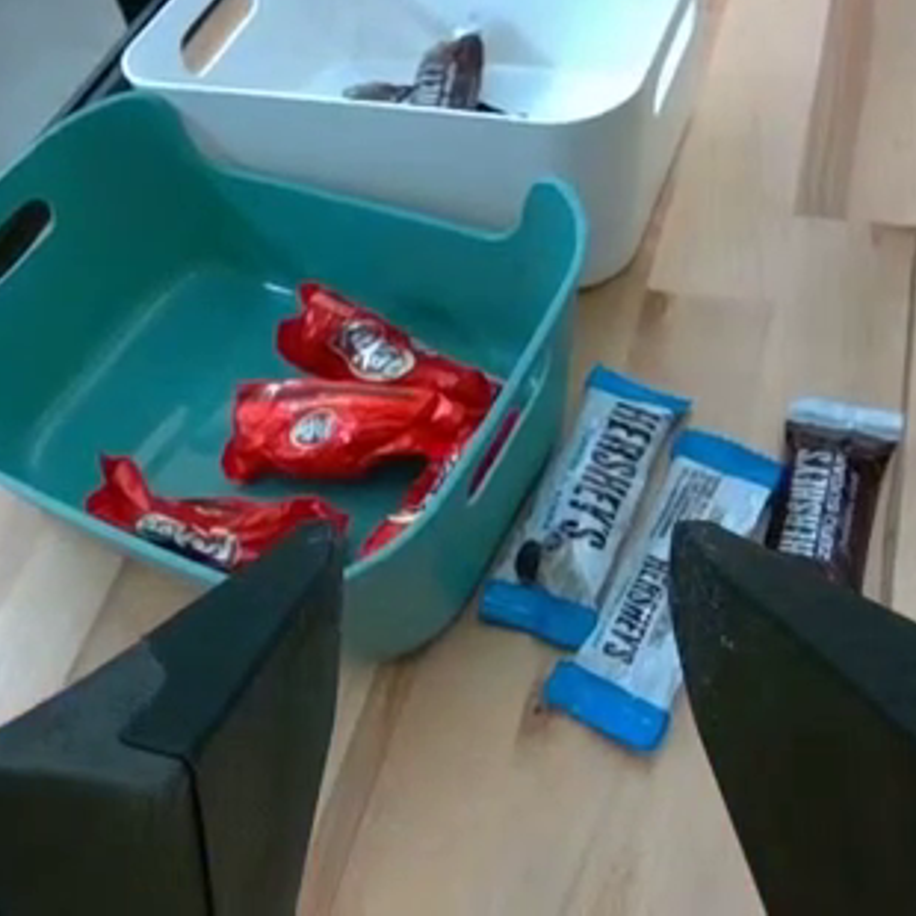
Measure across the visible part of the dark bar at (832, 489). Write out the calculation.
Physical size ≈ 2.6 cm
Endpoints: (783, 476), (877, 501)
Apparent size = sqrt((877 - 783)^2 + (501 - 476)^2) = 97 px
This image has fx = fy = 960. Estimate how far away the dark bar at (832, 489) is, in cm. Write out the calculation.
Distance = focal length * physical size / apparent size = 960 * 2.6 / 97 = 25.7 cm
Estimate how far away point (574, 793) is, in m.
0.24
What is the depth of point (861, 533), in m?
0.26
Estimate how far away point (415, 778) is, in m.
0.25
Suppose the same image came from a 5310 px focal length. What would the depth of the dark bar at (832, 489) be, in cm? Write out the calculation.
Distance = focal length * physical size / apparent size = 5310 * 2.6 / 97 = 142.3 cm
